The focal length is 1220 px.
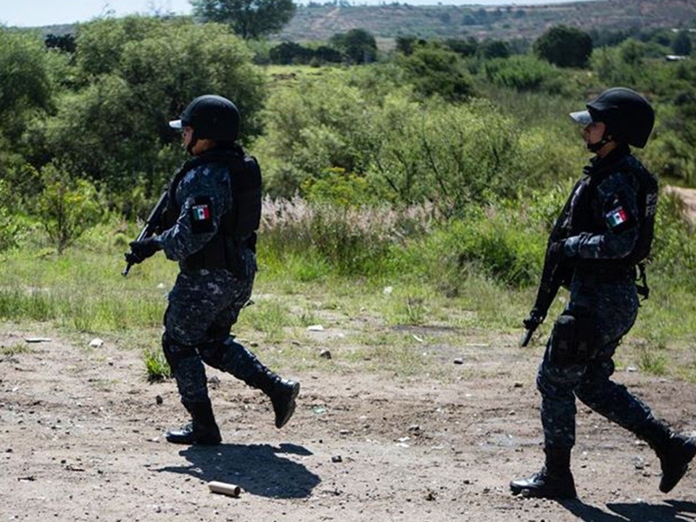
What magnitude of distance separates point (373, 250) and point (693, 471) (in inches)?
348

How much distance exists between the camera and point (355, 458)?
21.5 feet

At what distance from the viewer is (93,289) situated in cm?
1224

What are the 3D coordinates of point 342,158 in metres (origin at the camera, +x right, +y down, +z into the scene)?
(-0.14, -2.64, 31.38)

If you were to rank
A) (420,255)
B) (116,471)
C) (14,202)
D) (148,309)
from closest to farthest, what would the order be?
(116,471)
(148,309)
(420,255)
(14,202)

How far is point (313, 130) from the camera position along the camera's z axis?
32863 millimetres

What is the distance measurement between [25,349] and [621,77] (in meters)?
72.5

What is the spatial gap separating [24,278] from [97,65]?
99.2ft

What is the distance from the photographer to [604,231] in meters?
5.63

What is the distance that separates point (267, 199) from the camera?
17.3 metres

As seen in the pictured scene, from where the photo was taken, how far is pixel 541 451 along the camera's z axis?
6881 millimetres

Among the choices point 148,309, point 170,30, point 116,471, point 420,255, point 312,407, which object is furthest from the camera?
point 170,30

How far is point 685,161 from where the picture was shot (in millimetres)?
46409

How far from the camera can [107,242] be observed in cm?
1787

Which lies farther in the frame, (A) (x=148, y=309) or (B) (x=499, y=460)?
(A) (x=148, y=309)

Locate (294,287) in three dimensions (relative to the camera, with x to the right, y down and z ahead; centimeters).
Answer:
(-58, 29, 1333)

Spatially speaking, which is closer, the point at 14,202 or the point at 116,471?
the point at 116,471

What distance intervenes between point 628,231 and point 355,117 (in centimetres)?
2795

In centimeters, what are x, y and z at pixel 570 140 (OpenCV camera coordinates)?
(608, -329, 3331)

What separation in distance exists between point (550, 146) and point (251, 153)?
384 inches

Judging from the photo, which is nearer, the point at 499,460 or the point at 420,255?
the point at 499,460

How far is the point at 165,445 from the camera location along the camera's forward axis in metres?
6.63

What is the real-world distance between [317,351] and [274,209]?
7.03 metres
